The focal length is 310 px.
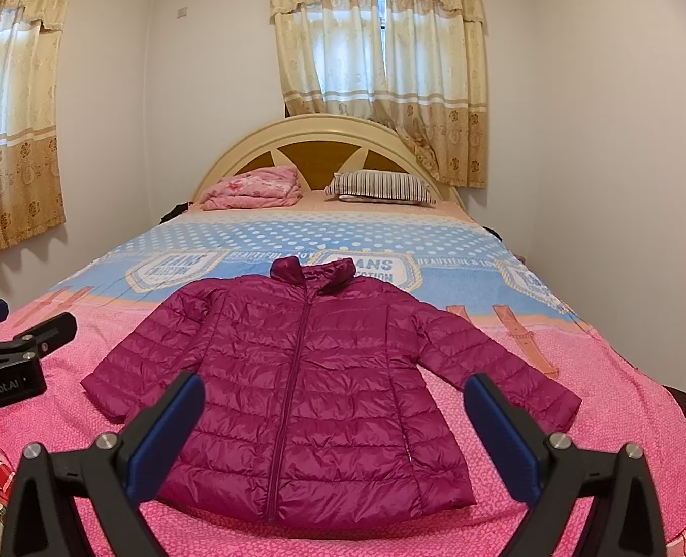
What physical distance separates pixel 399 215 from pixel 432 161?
26.63 inches

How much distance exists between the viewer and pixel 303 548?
233mm

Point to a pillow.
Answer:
(382, 187)

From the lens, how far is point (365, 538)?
261 millimetres

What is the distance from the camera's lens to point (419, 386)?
0.427 meters

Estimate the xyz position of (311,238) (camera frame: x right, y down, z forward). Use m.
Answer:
(-0.112, -0.142, 1.105)

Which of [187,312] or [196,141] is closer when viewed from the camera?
[187,312]

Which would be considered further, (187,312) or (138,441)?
(187,312)

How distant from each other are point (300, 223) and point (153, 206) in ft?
5.664

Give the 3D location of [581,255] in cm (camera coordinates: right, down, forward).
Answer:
(135.1, -14.2, 137.9)

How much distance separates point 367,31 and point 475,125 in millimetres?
974

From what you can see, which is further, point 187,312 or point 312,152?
point 312,152

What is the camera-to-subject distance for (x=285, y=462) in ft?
1.015

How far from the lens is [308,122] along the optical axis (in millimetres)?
1889

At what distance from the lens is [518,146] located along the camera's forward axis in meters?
1.807

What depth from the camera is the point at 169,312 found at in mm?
566

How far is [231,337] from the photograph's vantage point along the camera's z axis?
0.493 m

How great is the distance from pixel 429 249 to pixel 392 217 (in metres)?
0.472

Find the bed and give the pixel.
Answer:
[610,412]

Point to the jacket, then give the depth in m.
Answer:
[311, 386], 0.427 m
